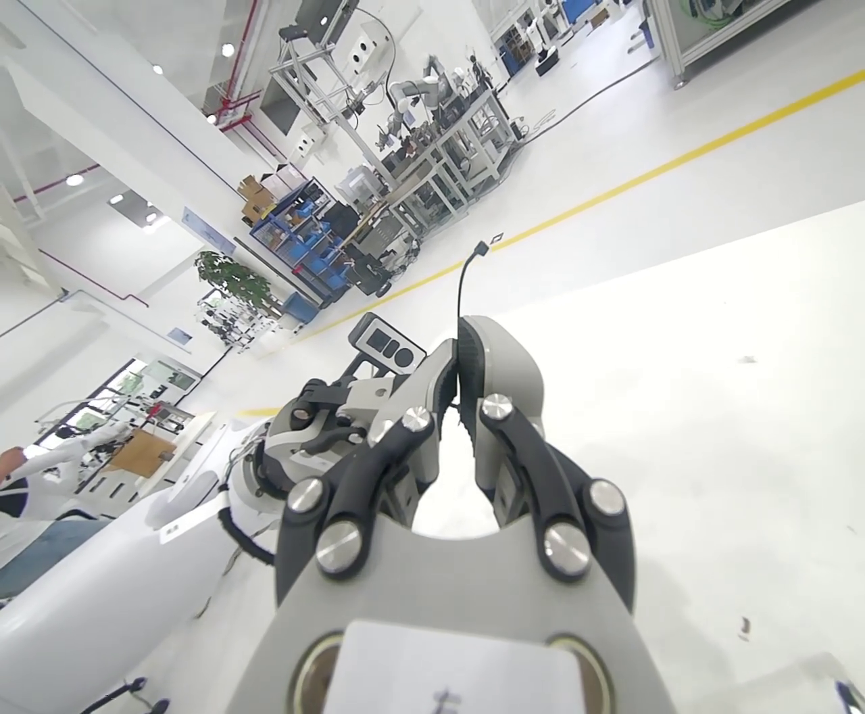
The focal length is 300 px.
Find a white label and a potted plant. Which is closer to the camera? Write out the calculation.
White label: pixel (388, 668), depth ≈ 4.4 cm
Potted plant: pixel (232, 278), depth ≈ 485.9 cm
Compare the depths: 4.4 < 485.9
Closer to the camera: white label
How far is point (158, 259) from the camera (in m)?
5.50
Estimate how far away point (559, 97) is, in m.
4.26
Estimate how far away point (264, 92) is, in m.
5.60
